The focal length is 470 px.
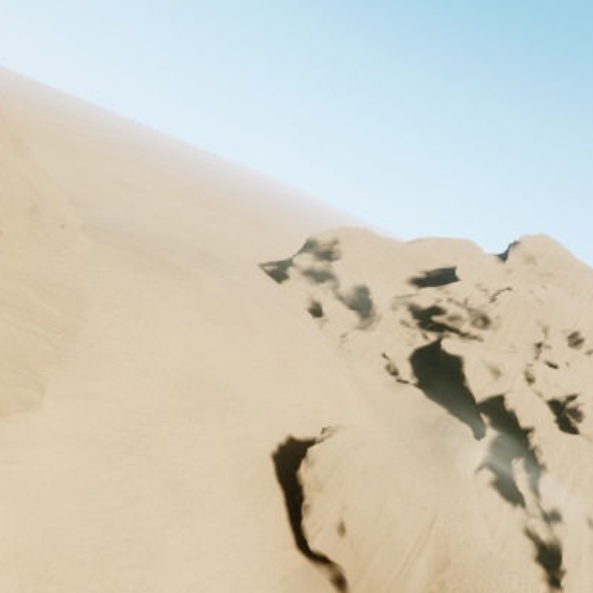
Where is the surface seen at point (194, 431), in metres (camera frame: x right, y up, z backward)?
(-5.42, -7.04, -26.29)

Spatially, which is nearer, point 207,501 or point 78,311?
point 207,501

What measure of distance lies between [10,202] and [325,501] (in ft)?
74.6

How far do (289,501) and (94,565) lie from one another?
1130cm

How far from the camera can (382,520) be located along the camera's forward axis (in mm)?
25181

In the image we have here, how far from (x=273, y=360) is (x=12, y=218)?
2167 centimetres

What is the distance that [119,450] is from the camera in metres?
22.6

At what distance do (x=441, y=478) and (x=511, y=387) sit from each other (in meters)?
16.0

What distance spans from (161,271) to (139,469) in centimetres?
2282

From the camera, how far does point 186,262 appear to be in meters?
52.1

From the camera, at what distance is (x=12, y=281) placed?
2393 cm

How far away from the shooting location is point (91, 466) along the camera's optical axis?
21169 millimetres

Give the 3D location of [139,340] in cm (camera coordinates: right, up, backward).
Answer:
(-969, -256, -3002)

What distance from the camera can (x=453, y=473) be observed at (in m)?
41.5

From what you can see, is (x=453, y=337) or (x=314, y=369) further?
(x=453, y=337)

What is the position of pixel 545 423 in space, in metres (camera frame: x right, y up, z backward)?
(23.86, -11.91, -45.71)

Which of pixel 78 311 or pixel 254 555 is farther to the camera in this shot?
pixel 78 311

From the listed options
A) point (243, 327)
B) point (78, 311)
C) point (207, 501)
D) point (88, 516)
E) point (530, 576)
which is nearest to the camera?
point (88, 516)

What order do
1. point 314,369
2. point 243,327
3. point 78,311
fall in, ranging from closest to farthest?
point 78,311
point 243,327
point 314,369

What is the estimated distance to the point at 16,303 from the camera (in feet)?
76.5

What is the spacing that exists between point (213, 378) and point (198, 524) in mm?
10509

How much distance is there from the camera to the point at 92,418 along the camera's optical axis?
23.0m

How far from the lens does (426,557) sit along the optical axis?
84.4ft
